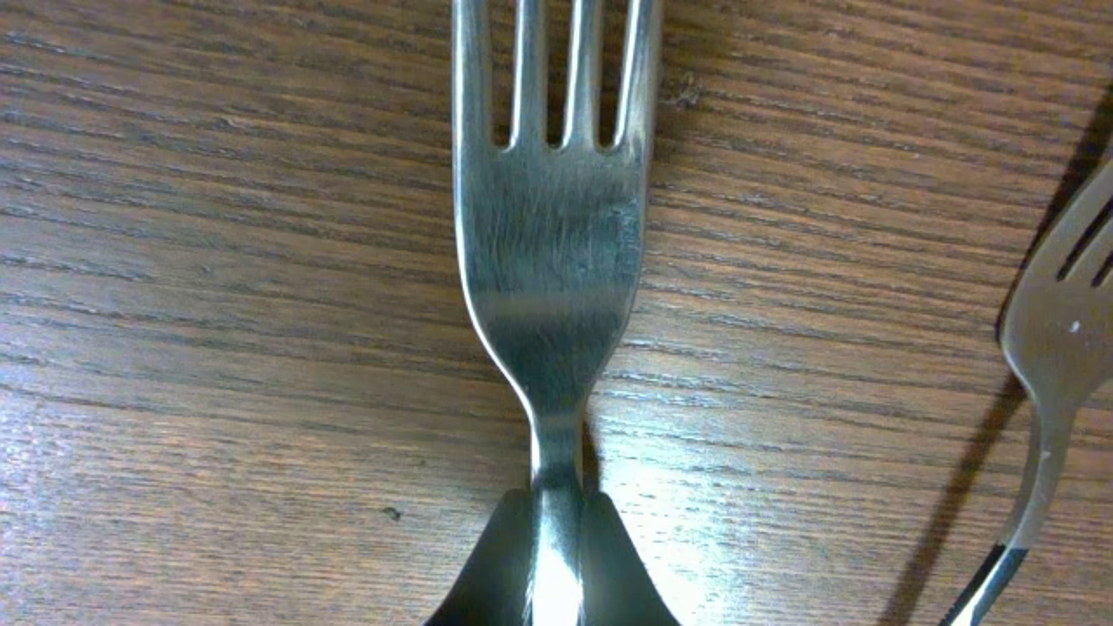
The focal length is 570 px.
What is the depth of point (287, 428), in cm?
9.0
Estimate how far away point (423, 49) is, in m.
0.072
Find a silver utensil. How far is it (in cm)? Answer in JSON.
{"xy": [550, 199], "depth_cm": 7.6}
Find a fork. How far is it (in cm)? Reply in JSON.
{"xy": [1056, 324], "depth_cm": 9.2}
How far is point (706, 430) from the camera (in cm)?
9.5
